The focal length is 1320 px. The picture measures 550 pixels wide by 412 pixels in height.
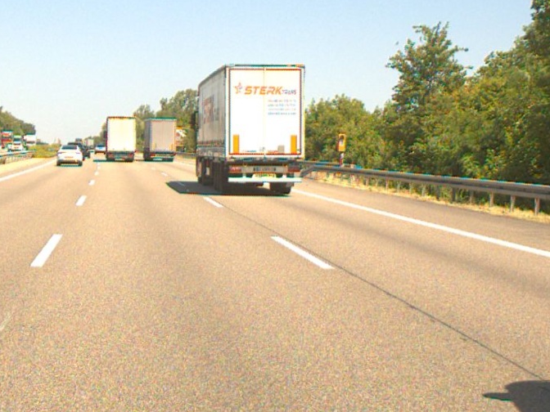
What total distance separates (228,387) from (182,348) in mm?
1589

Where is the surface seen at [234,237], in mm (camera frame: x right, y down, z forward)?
(-682, 503, 22190)

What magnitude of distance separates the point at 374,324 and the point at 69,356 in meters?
3.15

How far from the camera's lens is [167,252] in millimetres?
18959

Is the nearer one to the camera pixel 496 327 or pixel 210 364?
pixel 210 364

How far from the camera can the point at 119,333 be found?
1083 cm

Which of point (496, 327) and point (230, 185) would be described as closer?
point (496, 327)

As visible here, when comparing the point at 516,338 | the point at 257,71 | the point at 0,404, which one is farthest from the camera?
the point at 257,71

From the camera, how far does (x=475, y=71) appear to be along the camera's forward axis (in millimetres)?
63834

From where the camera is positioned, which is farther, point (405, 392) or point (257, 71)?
point (257, 71)

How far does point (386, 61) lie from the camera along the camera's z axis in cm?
6379

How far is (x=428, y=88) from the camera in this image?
62.8 meters

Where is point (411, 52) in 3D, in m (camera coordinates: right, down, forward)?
(6.42, -6.92, 62.89)

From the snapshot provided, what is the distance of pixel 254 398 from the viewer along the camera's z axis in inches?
319

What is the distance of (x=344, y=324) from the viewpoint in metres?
11.4

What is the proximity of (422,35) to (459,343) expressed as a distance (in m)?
53.5

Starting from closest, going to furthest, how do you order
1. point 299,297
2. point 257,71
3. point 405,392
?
point 405,392 < point 299,297 < point 257,71

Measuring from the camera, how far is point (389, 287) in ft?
48.3

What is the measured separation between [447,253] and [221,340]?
9623mm

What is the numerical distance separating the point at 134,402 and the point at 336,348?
259 centimetres

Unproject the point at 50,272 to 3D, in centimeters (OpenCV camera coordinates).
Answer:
(-264, 75, 1548)

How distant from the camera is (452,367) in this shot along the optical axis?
9420 millimetres

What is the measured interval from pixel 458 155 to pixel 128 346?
42.3 metres
